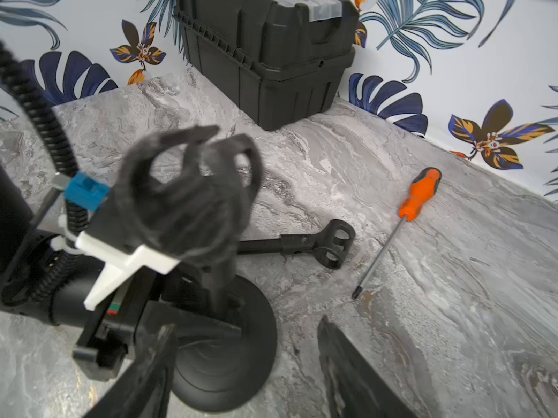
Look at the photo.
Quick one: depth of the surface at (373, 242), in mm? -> Its depth is about 336mm.
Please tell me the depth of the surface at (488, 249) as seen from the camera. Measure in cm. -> Roughly 36.2cm.
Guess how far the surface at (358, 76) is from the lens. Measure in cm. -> It's about 57.9cm away.
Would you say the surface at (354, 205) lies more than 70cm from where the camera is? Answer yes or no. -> No
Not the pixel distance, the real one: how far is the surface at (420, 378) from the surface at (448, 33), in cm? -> About 50.8cm.
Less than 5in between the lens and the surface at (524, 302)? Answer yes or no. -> No
